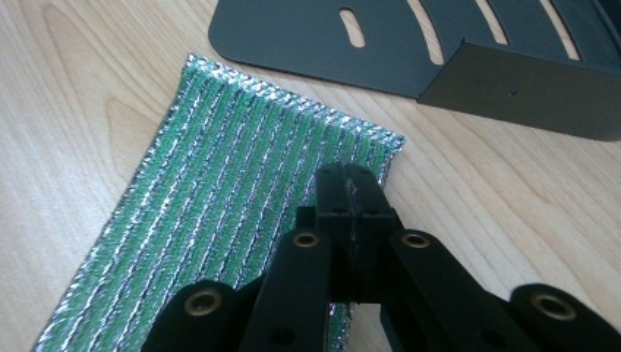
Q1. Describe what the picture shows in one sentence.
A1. A black gripper is held over a green and silver striped pad on a light wood-grain surface, with a dark slotted piece at the top right.

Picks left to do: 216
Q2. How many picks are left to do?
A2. There are 216 picks left to do.

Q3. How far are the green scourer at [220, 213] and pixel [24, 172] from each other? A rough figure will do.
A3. Roughly 3 in in a straight line.

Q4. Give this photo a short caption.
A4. Gripper above a shiny green striped pad

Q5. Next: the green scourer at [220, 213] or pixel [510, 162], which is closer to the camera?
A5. The green scourer at [220, 213] is closest.

